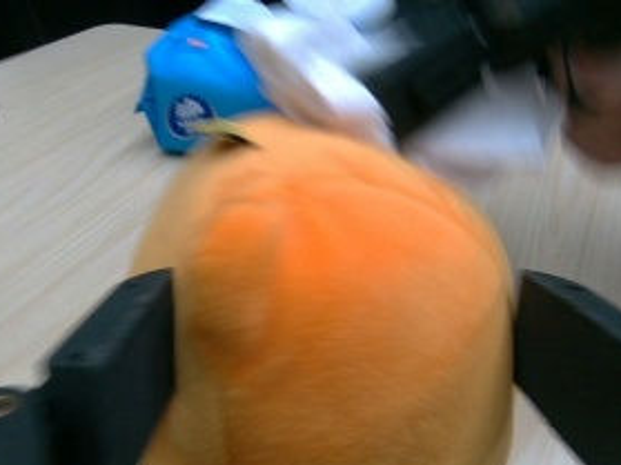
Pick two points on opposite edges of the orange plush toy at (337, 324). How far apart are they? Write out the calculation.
Actual span ≈ 6.5 cm
Edges: (176, 324), (510, 324)
Span in the image = 510 - 176 = 334 px
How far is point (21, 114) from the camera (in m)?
0.394
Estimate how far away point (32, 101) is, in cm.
41.2
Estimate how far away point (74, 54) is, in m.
0.498
